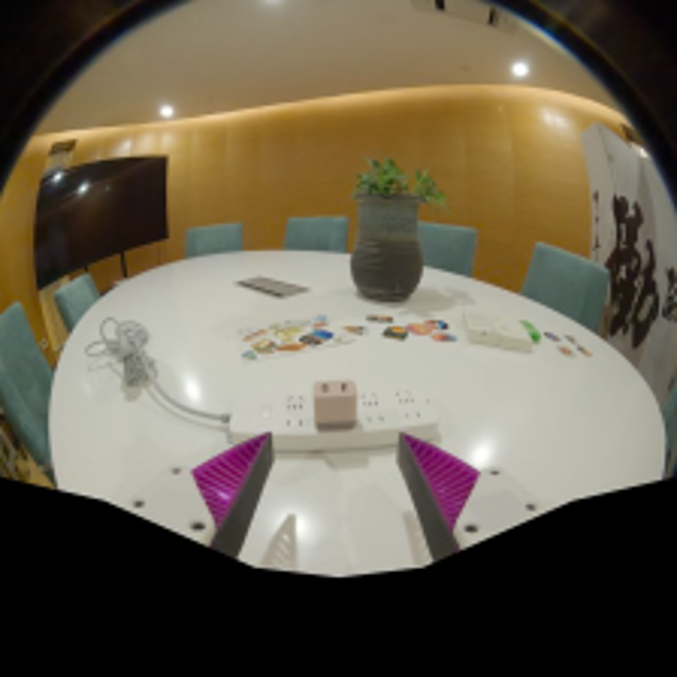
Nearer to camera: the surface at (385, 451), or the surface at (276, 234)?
The surface at (385, 451).
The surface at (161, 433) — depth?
Approx. 0.261m.
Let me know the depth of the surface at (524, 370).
Approx. 0.387m.
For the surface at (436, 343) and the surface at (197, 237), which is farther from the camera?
The surface at (197, 237).
